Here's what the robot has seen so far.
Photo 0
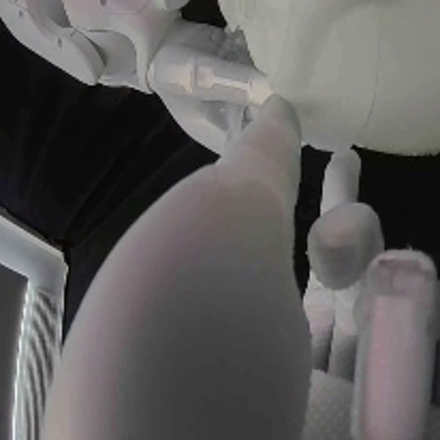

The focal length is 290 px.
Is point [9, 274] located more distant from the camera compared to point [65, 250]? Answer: No
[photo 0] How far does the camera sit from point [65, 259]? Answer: 1.72 m
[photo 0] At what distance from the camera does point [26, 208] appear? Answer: 1.46 m
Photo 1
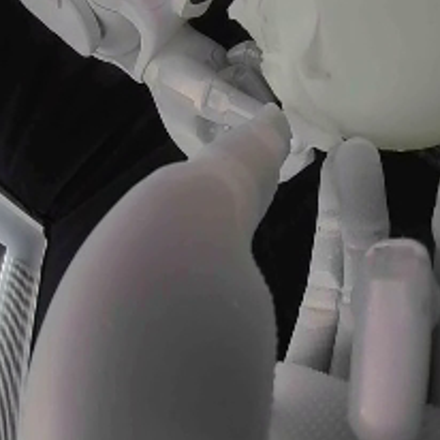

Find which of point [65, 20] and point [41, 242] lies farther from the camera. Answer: Point [41, 242]
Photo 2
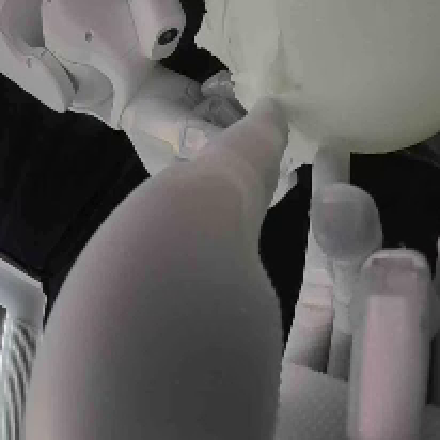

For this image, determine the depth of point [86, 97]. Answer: 0.27 m
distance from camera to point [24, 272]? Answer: 1.52 m
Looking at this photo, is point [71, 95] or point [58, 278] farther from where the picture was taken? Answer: Point [58, 278]
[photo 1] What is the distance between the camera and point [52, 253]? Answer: 1.65 m
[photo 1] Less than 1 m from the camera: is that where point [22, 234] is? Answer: No
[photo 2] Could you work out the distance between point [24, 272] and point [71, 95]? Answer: 1.65 m
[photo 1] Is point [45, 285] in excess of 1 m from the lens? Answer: Yes
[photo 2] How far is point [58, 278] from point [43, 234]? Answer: 0.27 m
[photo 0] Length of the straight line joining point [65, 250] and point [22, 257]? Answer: 0.31 m
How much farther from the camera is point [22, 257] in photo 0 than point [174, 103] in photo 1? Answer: 1.19 m
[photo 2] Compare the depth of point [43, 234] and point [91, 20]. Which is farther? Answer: Point [43, 234]
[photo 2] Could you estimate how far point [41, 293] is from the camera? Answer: 1.59 m
